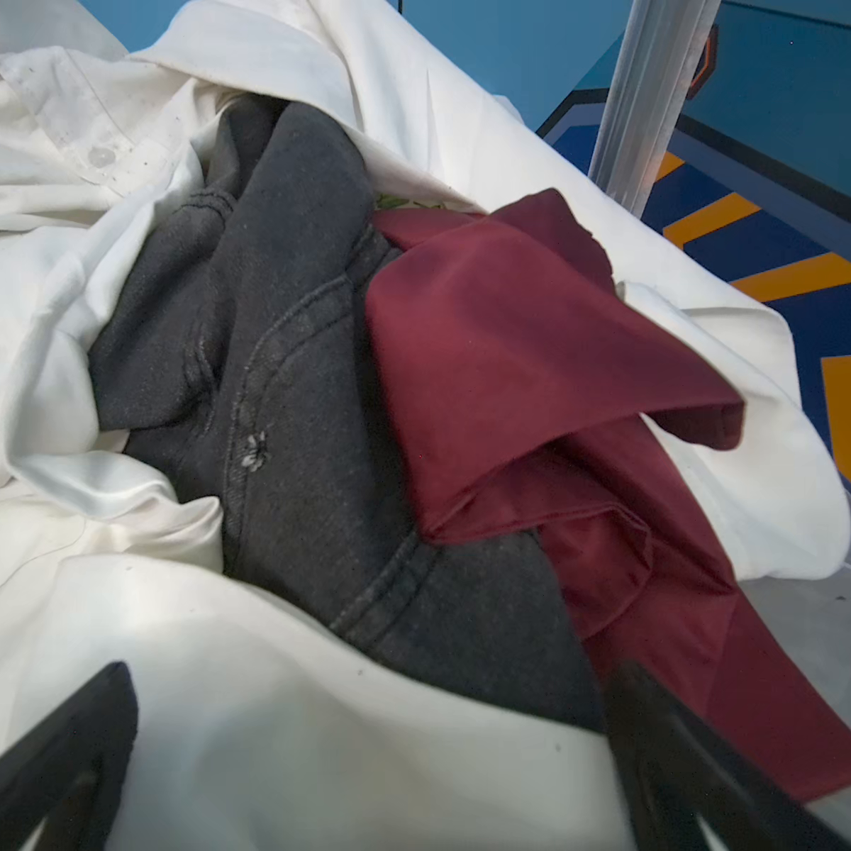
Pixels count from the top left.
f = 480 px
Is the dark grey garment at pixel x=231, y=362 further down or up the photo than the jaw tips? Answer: Up
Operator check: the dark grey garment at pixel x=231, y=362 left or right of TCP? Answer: Left
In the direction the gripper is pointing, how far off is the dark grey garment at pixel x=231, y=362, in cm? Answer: Roughly 6.5 centimeters
